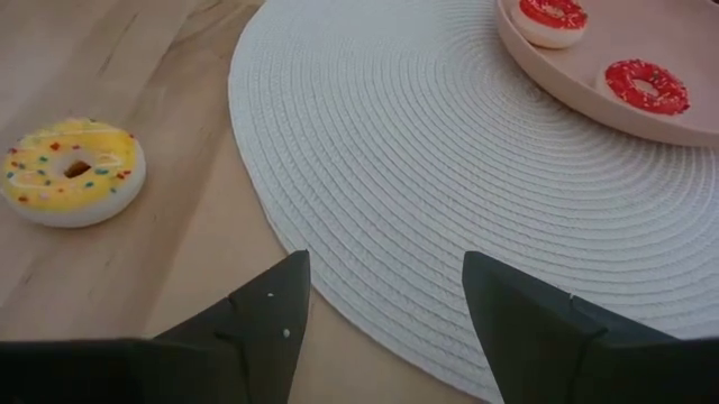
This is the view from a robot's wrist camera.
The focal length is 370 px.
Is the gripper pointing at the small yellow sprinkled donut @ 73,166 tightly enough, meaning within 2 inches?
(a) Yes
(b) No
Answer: b
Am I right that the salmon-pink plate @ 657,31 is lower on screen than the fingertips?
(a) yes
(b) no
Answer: b
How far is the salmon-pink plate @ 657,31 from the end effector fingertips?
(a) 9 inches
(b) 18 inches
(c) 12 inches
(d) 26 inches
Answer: c
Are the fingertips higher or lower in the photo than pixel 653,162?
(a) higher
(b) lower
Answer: b
